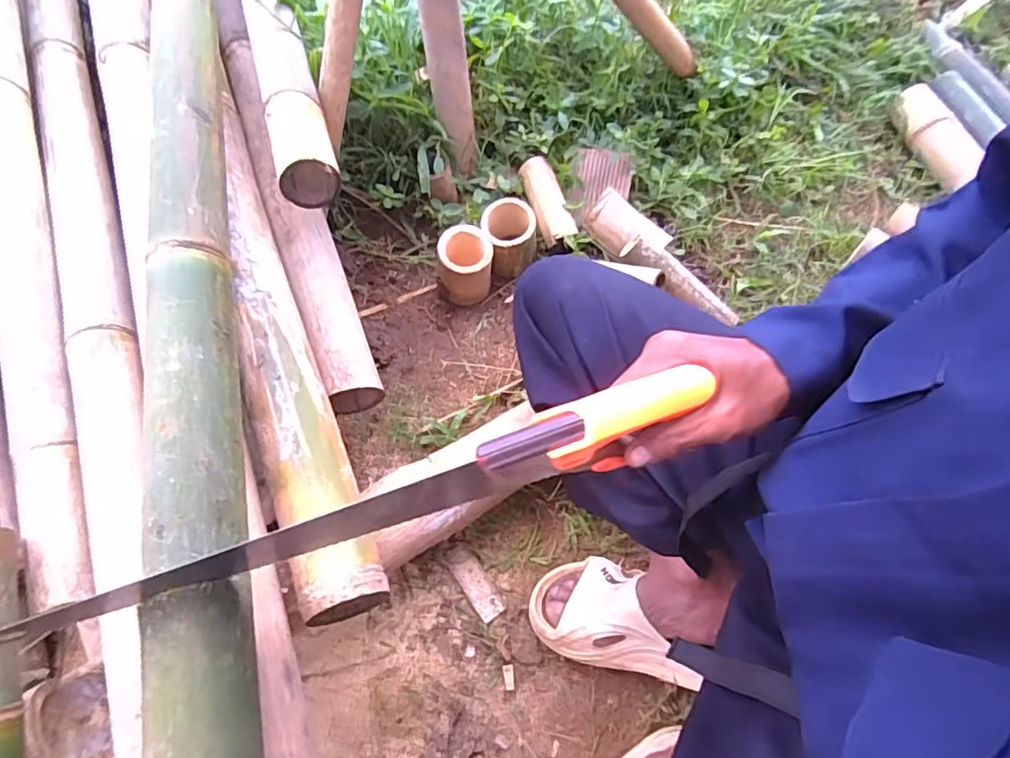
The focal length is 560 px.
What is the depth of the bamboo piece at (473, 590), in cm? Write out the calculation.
Opposite edges: (453, 548), (497, 617)
True span: about 10.1 cm
Span in the image = sqrt((497 - 453)^2 + (617 - 548)^2) = 82 px
Distance from the camera = focal length * true span / span in the image = 560 * 10.1 / 82 = 69.0 cm
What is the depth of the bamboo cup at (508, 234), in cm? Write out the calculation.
Opposite edges: (508, 197), (508, 281)
True span: about 13.1 cm
Span in the image = 281 - 197 = 84 px
Distance from the camera = focal length * true span / span in the image = 560 * 13.1 / 84 = 87.3 cm
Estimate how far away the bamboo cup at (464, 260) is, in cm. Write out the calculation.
Opposite edges: (464, 224), (464, 306)
True span: about 12.5 cm
Span in the image = 306 - 224 = 82 px
Distance from the camera = focal length * true span / span in the image = 560 * 12.5 / 82 = 85.4 cm
